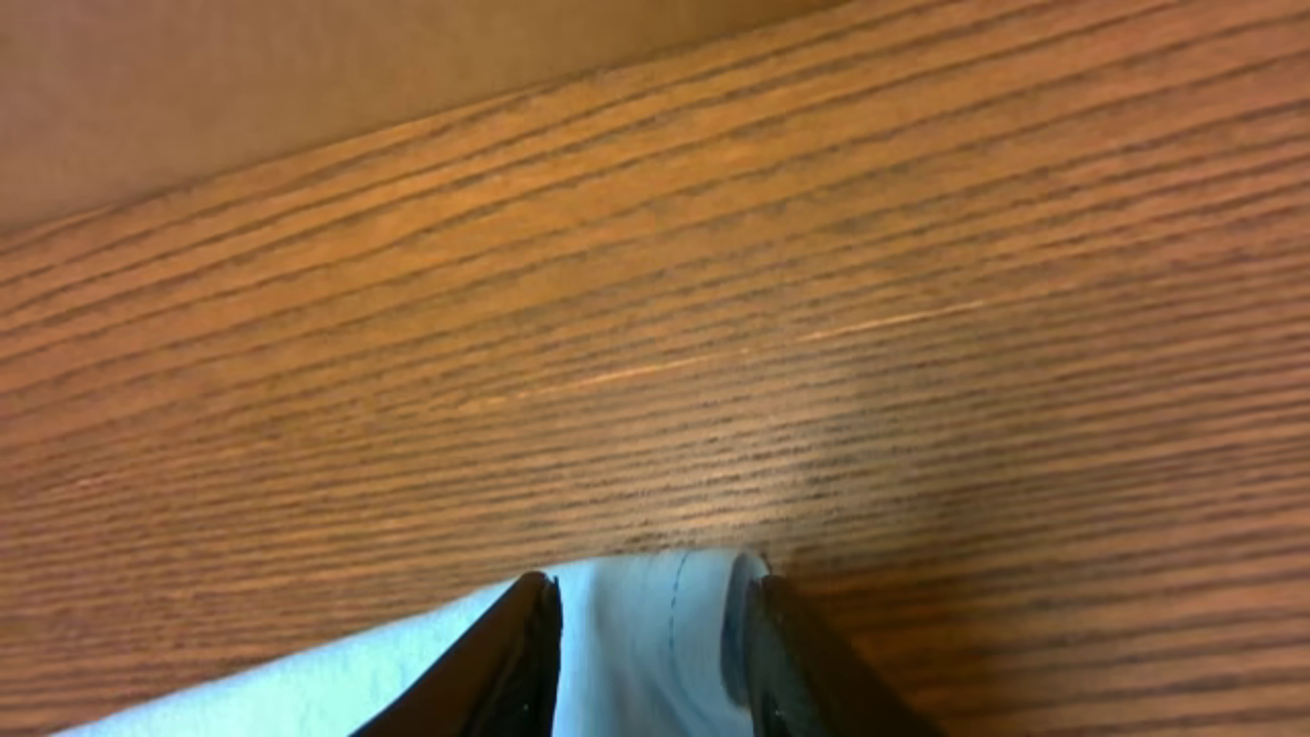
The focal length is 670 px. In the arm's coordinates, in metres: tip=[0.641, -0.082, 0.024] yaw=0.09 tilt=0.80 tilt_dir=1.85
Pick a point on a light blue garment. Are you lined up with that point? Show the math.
Light blue garment: at (651, 604)
Going straight down, the gripper lands at: (673, 609)
Offset right in the image ≈ -0.004 m
Offset up in the image ≈ 0.001 m
Image right, in the arm's axes = (cos(yaw), sin(yaw)) = (cos(0.09), sin(0.09)) = (0.996, 0.090)
Image up, in the arm's axes = (-sin(yaw), cos(yaw)) = (-0.090, 0.996)
Move = offset right · image right + offset up · image up = -0.004 · (0.996, 0.090) + 0.001 · (-0.090, 0.996) = (-0.004, 0.001) m
New position = tip + move = (0.641, -0.082) + (-0.004, 0.001) = (0.637, -0.081) m
Distance to move = √((-0.004)² + 0.001²) = 0.004 m
Lined up (within 0.02 m)? 0.004 < 0.02, so yes
